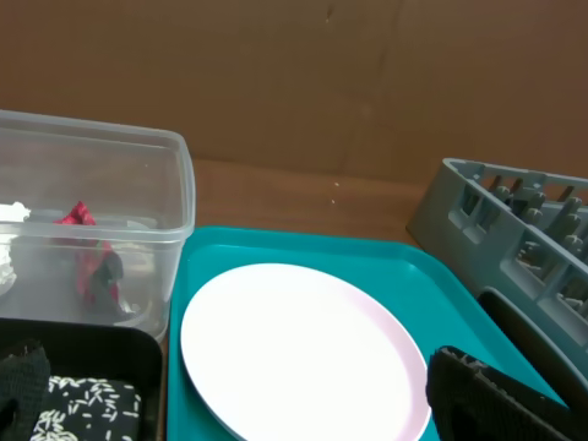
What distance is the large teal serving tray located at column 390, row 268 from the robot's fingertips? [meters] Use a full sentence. The gap between the jaw tips and the large teal serving tray located at column 390, row 268 is about 0.387 m.
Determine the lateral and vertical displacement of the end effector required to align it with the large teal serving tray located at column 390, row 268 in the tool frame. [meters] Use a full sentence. To center the large teal serving tray located at column 390, row 268 on the tool axis, the gripper moves 0.167 m right and 0.170 m down.
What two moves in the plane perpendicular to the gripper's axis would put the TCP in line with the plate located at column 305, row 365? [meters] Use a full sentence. The in-plane displacement from the gripper axis to the plate located at column 305, row 365 amounts to 0.049 m right and 0.156 m down.
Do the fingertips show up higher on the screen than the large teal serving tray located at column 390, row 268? No.
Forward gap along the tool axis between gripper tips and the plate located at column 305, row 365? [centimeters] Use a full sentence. For the fingertips to be even with the plate located at column 305, row 365, the arm must advance 14.9 cm.
